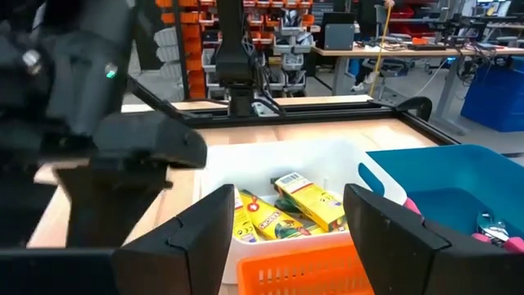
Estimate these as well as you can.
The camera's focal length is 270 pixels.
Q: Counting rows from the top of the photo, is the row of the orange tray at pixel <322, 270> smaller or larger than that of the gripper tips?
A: Larger.
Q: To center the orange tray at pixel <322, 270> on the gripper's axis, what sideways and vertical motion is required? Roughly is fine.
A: Right: 4 cm and down: 12 cm.
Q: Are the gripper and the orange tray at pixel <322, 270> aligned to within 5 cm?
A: No.
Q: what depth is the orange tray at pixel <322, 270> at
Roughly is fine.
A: 22 cm.
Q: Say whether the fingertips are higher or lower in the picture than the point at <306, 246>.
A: Higher.
